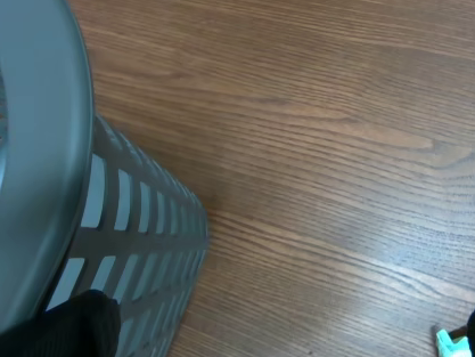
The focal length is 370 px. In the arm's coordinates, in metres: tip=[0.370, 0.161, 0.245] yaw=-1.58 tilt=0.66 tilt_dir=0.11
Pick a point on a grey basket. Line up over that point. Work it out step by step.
Grey basket: at (57, 209)
Spot straight below the gripper: (313, 272)
Error right in the image ≈ -0.047 m
Error up in the image ≈ 0.024 m
Image right, in the arm's axes = (cos(yaw), sin(yaw)) = (cos(-1.58), sin(-1.58)) = (-0.009, -1.000)
Image up, in the arm's axes = (-sin(yaw), cos(yaw)) = (1.000, -0.009)
Move = error right × image right + error up × image up = -0.047 × (-0.009, -1.000) + 0.024 × (1.000, -0.009) = (0.024, 0.047) m
New position = tip + move = (0.370, 0.161) + (0.024, 0.047) = (0.394, 0.208) m
Length of the move = √(0.024² + 0.047²) = 0.053 m
Lined up before the move (within 0.02 m)? 0.053 ≥ 0.02, so no
